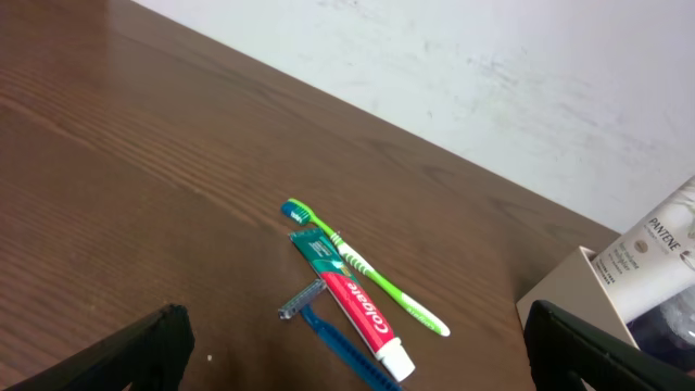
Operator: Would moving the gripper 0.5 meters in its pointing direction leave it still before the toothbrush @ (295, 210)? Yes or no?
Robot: No.
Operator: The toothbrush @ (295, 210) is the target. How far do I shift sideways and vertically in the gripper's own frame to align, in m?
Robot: Left: 0.051 meters, down: 0.085 meters.
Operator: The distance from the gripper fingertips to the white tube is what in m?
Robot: 0.270 meters.
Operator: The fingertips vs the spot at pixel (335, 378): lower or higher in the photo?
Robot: Higher.
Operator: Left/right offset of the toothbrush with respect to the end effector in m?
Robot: Left: 0.051 meters.
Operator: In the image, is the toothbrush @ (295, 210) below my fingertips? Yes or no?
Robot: No.
